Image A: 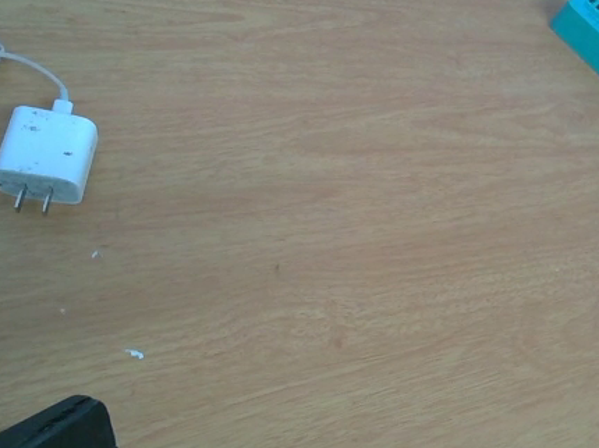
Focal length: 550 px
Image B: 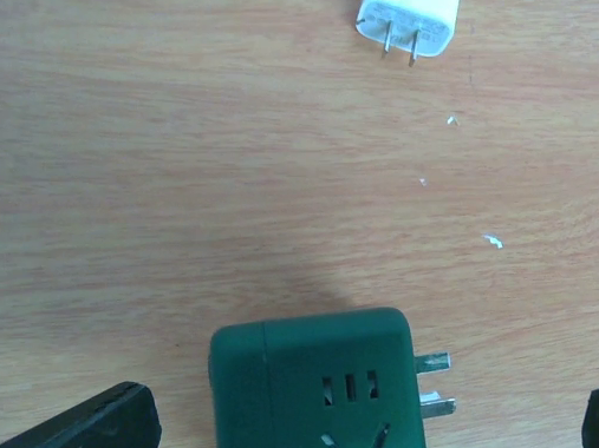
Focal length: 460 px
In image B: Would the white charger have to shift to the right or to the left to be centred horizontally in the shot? left
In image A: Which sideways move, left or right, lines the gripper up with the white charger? left
